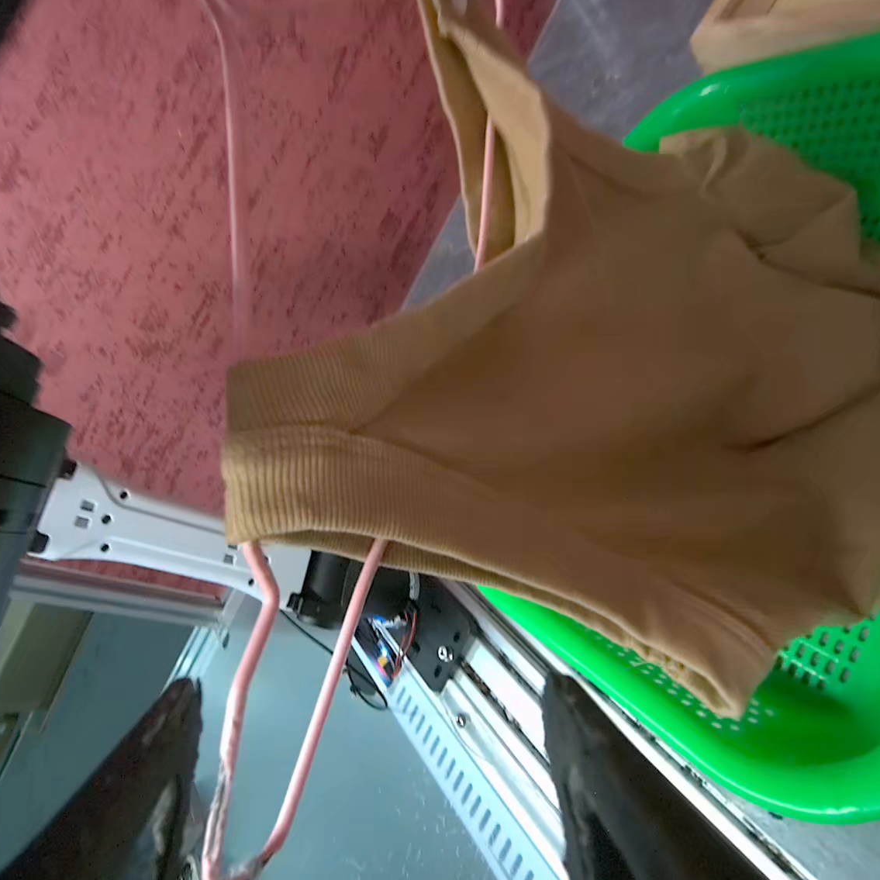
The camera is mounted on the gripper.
To get the green basket at pixel (837,785) straight ahead of the gripper, up or down in its camera view? Reply in plain English.
Camera frame says down.
4.2cm forward along the gripper axis — would that still leave it short of the green basket at pixel (837,785)?
yes
How far across, left or right, is the green basket at pixel (837,785) from the jaws in centimeters? Reply in plain English.
18.9cm to the right, roughly.
